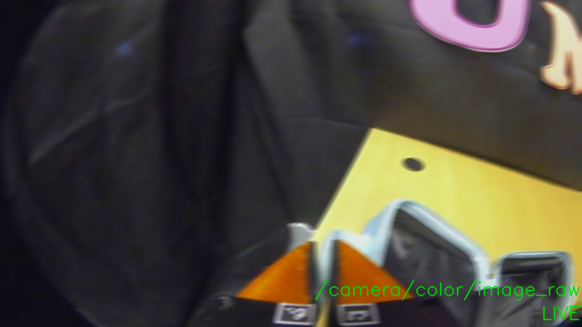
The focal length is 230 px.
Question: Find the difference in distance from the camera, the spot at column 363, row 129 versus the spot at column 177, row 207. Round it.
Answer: 11 cm

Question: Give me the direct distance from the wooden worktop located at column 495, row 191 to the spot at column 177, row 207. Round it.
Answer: 77 cm

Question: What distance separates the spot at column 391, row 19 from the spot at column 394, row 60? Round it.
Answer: 12 cm

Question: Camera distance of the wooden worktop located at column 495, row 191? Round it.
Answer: 35 cm

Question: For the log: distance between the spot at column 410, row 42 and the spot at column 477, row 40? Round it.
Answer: 16 cm

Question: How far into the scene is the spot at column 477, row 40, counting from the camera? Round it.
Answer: 28 cm

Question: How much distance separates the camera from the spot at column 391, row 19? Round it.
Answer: 37 cm

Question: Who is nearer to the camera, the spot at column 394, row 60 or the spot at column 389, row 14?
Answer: the spot at column 389, row 14

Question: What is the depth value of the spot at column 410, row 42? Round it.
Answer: 39 cm

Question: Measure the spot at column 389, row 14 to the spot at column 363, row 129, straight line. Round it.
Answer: 37 cm

